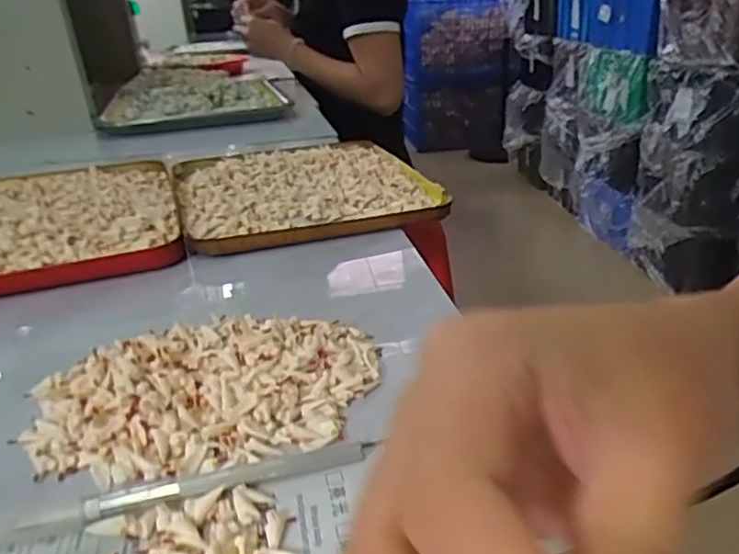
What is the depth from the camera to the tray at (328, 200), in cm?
52.8
